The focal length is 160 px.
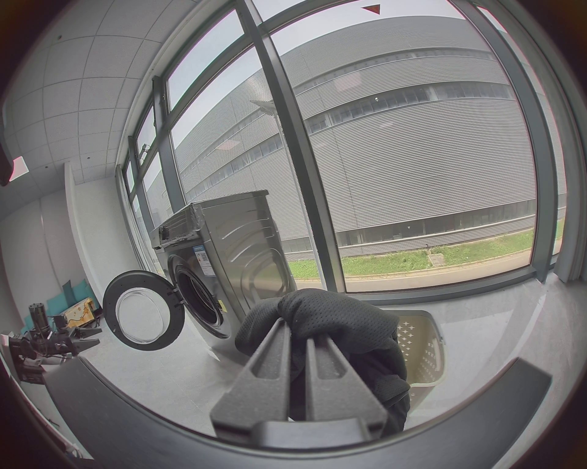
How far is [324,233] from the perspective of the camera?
818mm

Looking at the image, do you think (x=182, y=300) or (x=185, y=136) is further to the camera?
(x=185, y=136)

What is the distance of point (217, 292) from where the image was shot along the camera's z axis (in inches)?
19.39

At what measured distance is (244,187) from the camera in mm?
1113

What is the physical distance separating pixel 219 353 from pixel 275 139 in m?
1.41

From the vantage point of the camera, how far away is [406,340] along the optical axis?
41.9 centimetres

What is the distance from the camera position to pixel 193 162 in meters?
1.32

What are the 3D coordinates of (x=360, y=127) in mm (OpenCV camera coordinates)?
(338, -544, 678)

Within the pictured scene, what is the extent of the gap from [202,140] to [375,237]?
1577 millimetres

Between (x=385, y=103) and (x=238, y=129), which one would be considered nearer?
(x=385, y=103)

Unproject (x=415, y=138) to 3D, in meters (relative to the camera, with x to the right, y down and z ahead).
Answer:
(0.596, -0.469, 0.582)

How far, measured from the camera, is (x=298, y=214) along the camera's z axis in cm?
98.0

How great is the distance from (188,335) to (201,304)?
63.0 cm

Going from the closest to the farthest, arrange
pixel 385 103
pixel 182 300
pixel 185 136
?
pixel 385 103 → pixel 182 300 → pixel 185 136

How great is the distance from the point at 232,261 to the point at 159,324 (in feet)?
1.97

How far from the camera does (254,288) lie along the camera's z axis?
580 mm

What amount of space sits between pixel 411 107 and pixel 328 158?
0.52 metres

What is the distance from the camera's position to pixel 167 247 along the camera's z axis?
579mm

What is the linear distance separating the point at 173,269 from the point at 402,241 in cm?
121.5

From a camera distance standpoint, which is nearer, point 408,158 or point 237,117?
point 408,158

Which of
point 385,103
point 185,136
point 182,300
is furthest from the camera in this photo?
point 185,136

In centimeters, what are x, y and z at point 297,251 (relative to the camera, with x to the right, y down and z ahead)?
(2.0, 11.6, 108.1)

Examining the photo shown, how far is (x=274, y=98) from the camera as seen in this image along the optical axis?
680 mm
